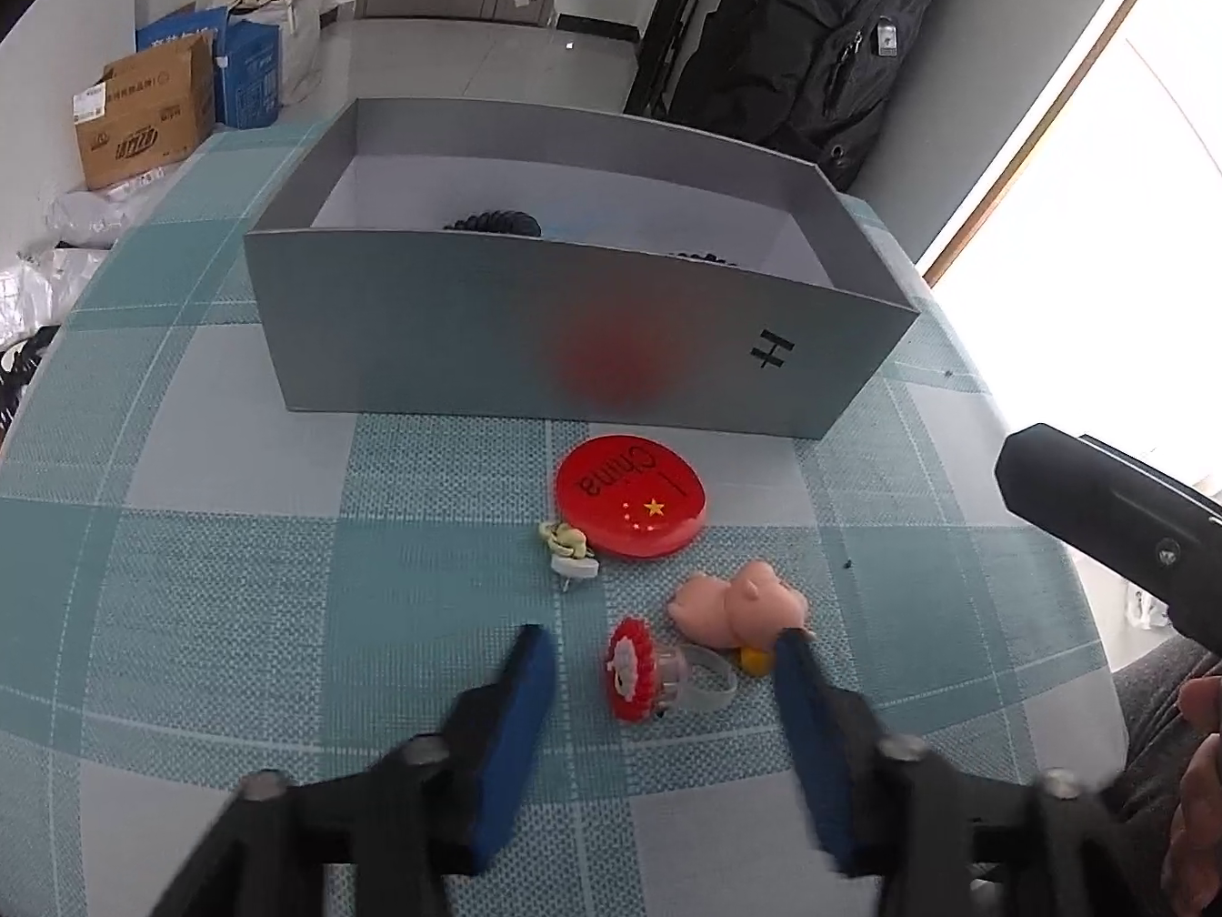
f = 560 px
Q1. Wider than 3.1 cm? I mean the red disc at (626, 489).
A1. yes

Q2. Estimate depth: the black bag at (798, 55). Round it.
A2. 36 cm

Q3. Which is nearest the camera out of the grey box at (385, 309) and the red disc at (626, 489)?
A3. the grey box

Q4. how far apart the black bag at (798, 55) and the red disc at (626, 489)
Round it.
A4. 46 cm

